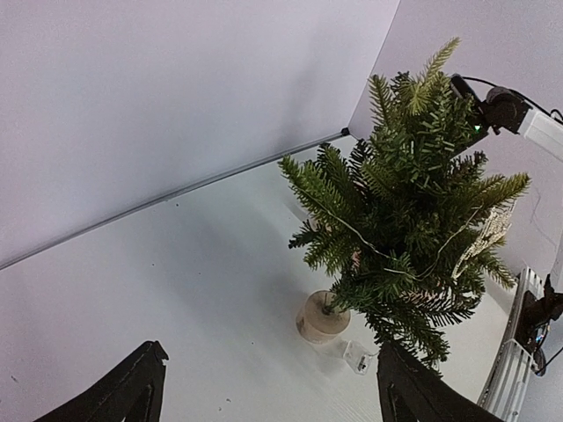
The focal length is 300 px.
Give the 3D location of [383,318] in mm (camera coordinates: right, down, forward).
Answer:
(112, 114, 274)

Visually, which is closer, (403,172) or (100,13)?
(403,172)

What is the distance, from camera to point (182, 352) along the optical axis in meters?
0.378

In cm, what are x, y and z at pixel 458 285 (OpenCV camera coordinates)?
(15.7, 6.7, 21.5)

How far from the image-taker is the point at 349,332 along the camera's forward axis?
0.460 metres

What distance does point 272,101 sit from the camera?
62.9 cm

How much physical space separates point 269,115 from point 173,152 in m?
0.240

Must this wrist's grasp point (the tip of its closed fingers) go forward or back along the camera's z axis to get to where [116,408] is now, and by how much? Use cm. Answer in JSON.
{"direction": "back", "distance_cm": 3.5}

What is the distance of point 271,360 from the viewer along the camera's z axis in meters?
0.401

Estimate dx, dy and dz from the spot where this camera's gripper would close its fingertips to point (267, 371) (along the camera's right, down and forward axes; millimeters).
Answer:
(-8, 186, 295)

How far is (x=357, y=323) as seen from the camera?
1.554 ft

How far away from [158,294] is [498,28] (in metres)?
0.937

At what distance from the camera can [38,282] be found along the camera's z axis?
0.375 m

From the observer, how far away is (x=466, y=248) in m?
0.201

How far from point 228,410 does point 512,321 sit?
2.226 ft

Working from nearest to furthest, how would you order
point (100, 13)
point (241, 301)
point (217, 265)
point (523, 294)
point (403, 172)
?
point (403, 172), point (100, 13), point (241, 301), point (217, 265), point (523, 294)

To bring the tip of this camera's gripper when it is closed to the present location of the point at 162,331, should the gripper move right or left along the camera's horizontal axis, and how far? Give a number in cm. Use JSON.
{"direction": "left", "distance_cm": 16.2}

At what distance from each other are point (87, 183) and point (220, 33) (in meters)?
0.330

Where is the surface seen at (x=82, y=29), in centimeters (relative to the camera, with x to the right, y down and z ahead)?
(-24.0, -22.2, 27.7)

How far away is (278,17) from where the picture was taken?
47.3 cm

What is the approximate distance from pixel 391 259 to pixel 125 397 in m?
0.200

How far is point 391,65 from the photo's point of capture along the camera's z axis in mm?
774

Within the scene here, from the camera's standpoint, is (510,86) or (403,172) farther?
(510,86)

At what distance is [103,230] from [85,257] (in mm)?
63

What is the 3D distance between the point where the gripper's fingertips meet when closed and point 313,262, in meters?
0.136

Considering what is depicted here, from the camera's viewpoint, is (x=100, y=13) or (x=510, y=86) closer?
(x=100, y=13)

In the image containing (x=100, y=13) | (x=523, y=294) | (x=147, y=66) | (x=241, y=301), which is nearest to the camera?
(x=100, y=13)
